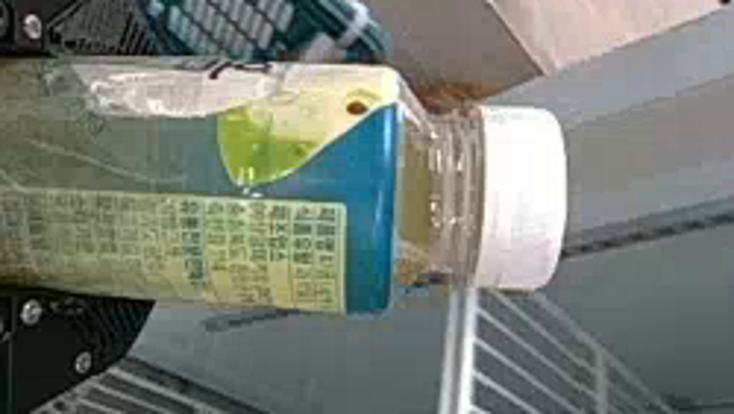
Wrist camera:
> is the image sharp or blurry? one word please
blurry
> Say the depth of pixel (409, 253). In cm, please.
Approximately 13 centimeters.
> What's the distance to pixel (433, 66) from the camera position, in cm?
The depth is 128 centimeters.
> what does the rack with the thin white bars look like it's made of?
coated metal wire, by the look of it
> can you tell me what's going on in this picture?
a clear bottle with a white cap and a blue, green and pale yellow label is lying sideways near black gripper parts, with a white wire rack below it.
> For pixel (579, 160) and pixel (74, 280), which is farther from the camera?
Pixel (579, 160) is the more distant one.
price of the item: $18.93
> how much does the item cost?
$18.93
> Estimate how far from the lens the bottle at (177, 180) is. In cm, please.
Maybe 12 centimeters.
